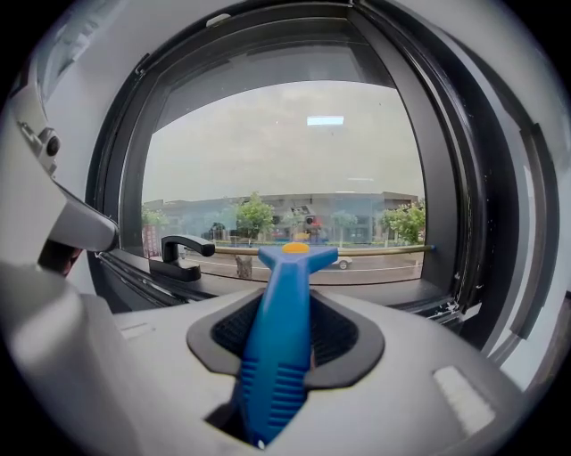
Give me the range from the camera to the spot at pixel (230,316).
Approximately 0.05 meters.
Taking depth into account, what's the distance between the spot at pixel (290,289) and the spot at pixel (265,314)?
Approximately 0.02 meters.
depth of the spot at pixel (304,328)
Approximately 0.06 meters.
Compute the depth of the spot at pixel (290,289) in camera coordinates.
Approximately 0.08 meters.
Of the spot at pixel (279,301) and the spot at pixel (173,270), which sits deeper in the scene?
The spot at pixel (173,270).
The spot at pixel (198,274) nearer to the lens than the spot at pixel (265,314)? Return a boolean.
False
